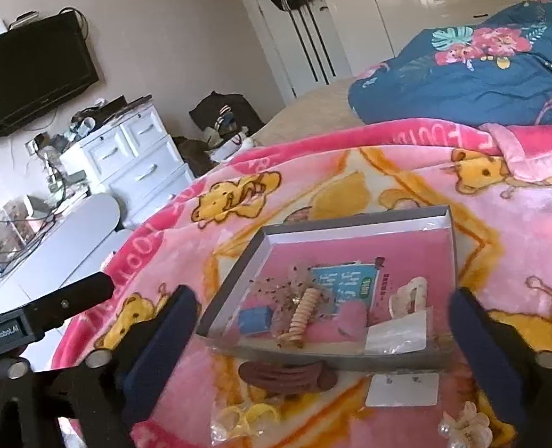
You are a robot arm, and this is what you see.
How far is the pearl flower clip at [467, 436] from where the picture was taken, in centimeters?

17.9 centimeters

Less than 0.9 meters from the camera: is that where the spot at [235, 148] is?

Nope

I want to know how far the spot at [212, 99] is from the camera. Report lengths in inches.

93.1 inches

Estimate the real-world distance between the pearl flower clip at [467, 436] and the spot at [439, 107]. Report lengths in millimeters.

568 millimeters

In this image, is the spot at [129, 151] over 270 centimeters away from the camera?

Nope

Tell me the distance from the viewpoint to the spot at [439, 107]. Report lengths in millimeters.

548 millimeters

